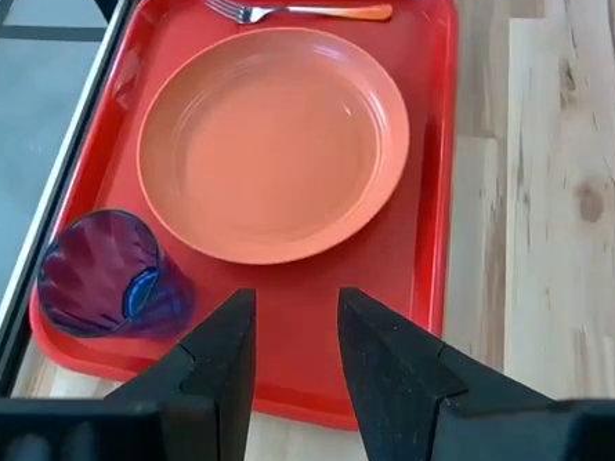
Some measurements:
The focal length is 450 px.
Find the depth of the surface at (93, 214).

11.9 inches

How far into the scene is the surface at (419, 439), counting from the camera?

2.7 inches

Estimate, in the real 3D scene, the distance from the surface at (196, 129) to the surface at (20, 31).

74.7 inches

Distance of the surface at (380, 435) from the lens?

3.2 inches

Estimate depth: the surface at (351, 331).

3.8 inches

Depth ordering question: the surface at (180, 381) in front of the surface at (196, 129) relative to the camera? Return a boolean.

true

